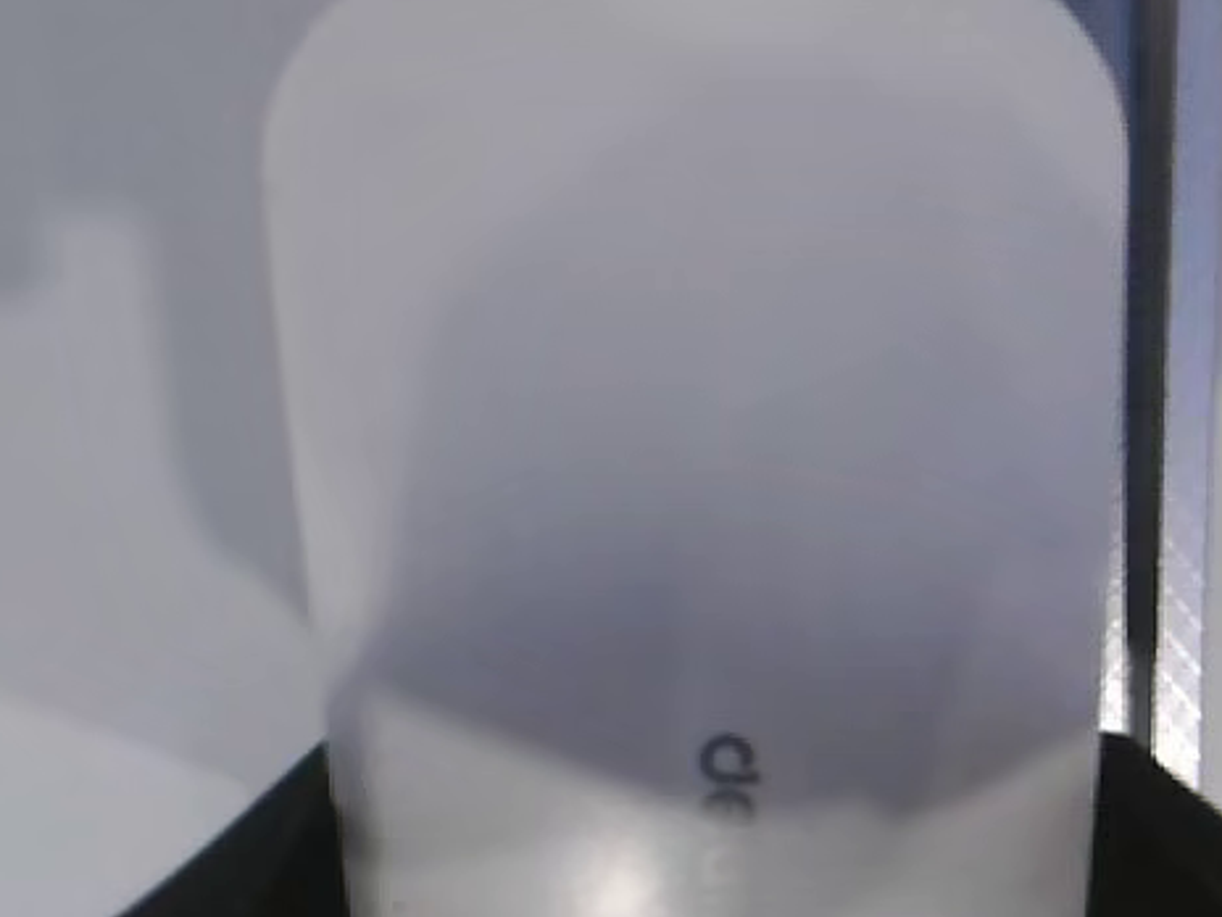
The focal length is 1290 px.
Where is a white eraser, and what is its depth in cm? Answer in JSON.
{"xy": [704, 480], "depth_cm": 9.4}
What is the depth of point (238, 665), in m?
0.133
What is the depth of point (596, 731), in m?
0.098
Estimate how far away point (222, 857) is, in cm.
9.3
